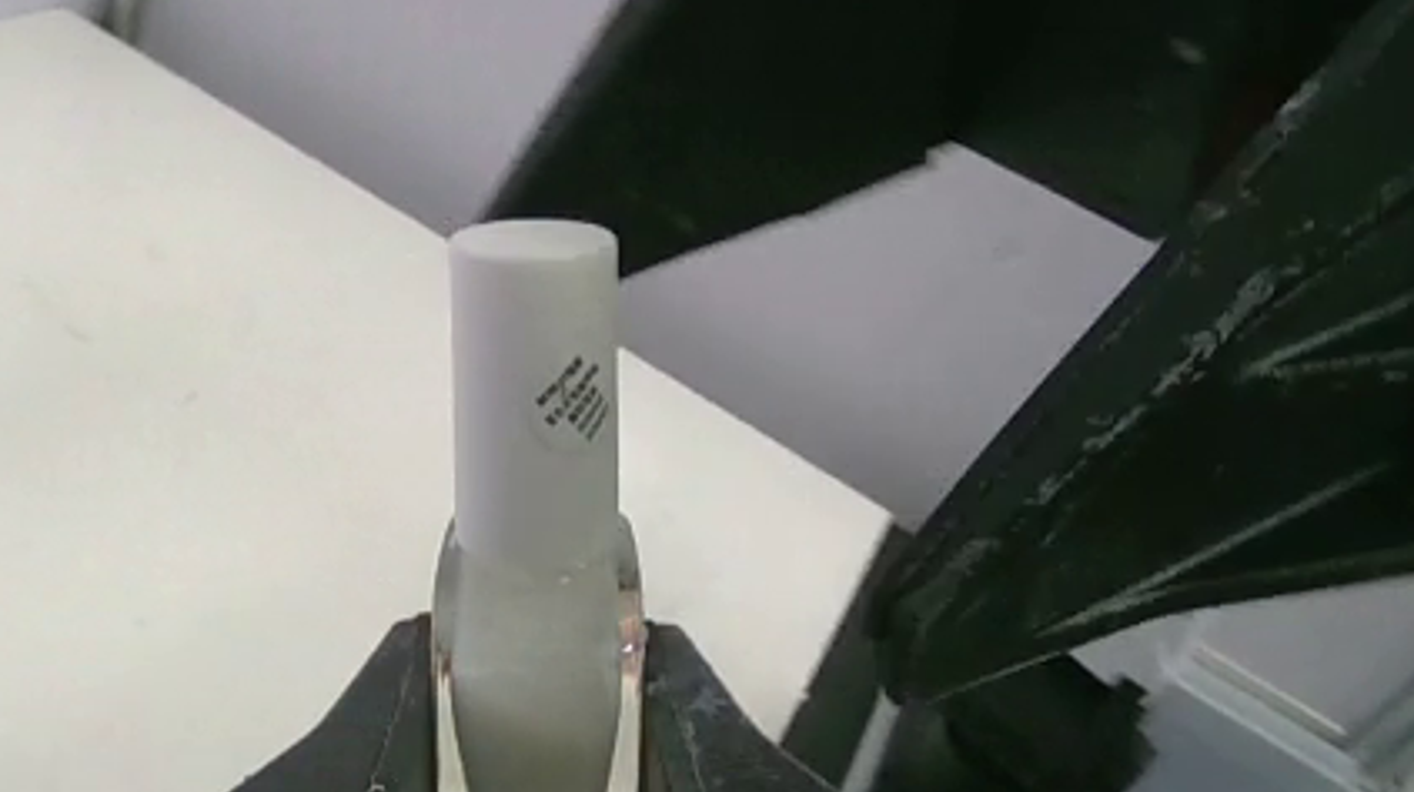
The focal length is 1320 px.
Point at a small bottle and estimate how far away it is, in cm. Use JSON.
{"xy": [539, 629], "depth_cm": 12.4}
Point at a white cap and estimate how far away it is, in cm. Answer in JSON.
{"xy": [533, 285], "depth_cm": 11.6}
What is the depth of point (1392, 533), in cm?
12.2
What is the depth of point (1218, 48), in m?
0.151
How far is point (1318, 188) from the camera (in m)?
0.098
